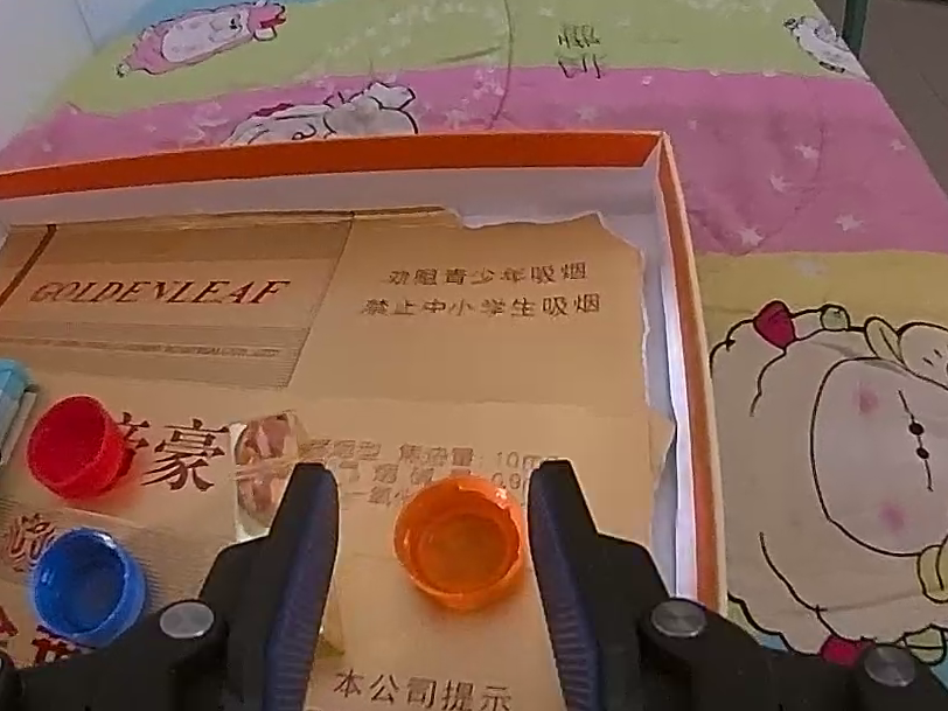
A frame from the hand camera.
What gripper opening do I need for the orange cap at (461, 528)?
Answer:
Approx. 30 mm
